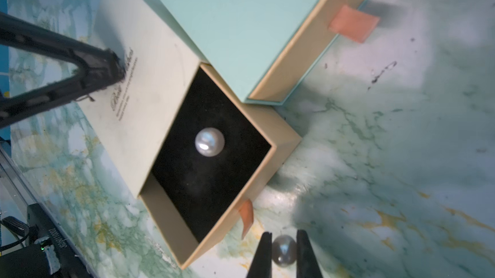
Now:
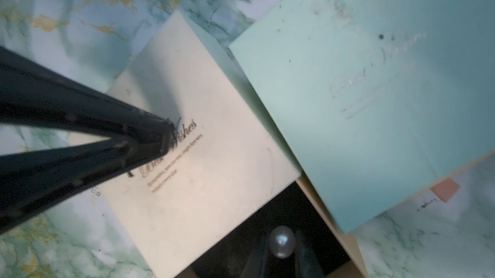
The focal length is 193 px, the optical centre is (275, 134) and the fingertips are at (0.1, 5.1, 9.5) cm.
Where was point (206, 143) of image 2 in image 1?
[140, 63]
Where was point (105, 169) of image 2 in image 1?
[66, 90]
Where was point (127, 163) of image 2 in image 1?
[83, 85]
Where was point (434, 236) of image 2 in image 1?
[397, 115]
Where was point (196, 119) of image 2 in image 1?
[132, 45]
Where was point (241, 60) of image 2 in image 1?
out of view
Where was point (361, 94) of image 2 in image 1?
out of view
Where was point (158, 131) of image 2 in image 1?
[100, 57]
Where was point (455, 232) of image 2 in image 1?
[423, 102]
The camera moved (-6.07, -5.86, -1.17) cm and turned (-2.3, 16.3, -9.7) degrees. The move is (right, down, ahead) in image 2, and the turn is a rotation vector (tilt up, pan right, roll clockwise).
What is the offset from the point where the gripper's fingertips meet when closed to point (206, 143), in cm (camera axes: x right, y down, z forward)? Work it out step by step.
Same point in image 1: (140, 63)
Lens distortion: small
With the camera's turn undone = (140, 63) rotated by (2.3, -16.3, 9.7) degrees = (52, -3)
Disparity in x = 52 − 206 = -154 px
Pixels from centre = 52 − 275 = -223 px
Depth = (focal length × move right − pixels from centre × move ahead) ÷ disparity = (193 × (-6.07) − (-223) × (-1.17)) ÷ (-154) = (-1171.51 − 260.91) ÷ (-154) = -1432.42 ÷ (-154) = 9.3 cm
Right of the camera = (x − centre x) × depth ÷ focal length = (206 − 275) × 9.3 ÷ 193 = -3.3 cm
Down from the camera = (y − centre y) × depth ÷ focal length = (143 − 134) × 9.3 ÷ 193 = 0.4 cm
From the fingertips = (right, down, depth) − fingertips = (-3.3, 0.4, 9.3) − (0.1, 5.1, 9.5) = (-3.4, -4.7, -0.2) cm
Is that point where the fingertips would close? no
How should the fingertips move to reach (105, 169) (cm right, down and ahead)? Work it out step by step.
Same point in image 1: (66, 90)
Lens distortion: small
With the camera's turn undone = (66, 90) rotated by (2.3, -16.3, 9.7) degrees = (-100, -3)
Disparity in x = -100 − 105 = -205 px
Pixels from centre = -100 − 275 = -375 px
Depth = (focal length × move right − pixels from centre × move ahead) ÷ disparity = (193 × (-6.07) − (-375) × (-1.17)) ÷ (-205) = (-1171.51 − 438.75) ÷ (-205) = -1610.26 ÷ (-205) = 7.9 cm
Right of the camera ≈ -7.0 cm
Down from the camera ≈ 1.3 cm
From the fingertips = (right, down, depth) − fingertips = (-7.0, 1.3, 7.9) − (0.1, 5.1, 9.5) = (-7.1, -3.8, -1.6) cm
Is that point where the fingertips would close? no
